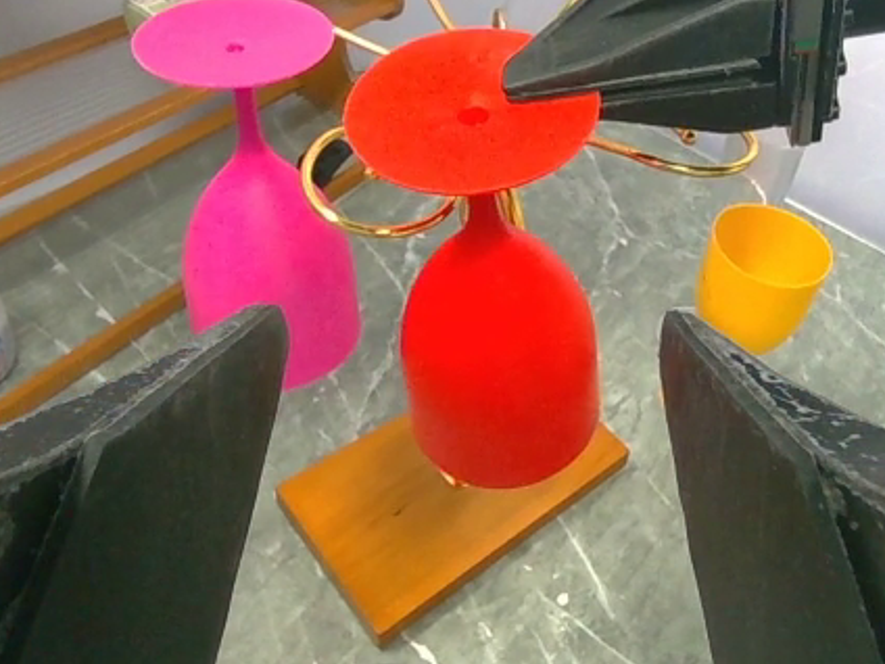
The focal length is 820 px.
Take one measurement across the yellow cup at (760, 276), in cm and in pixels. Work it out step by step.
True size ~ 7.5 cm
Edge pixels: (708, 248), (811, 304)
Apparent size = sqrt((811 - 708)**2 + (304 - 248)**2) = 117 px
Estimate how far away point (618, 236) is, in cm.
79.4
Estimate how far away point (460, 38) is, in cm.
26.1
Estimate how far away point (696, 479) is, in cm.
12.5
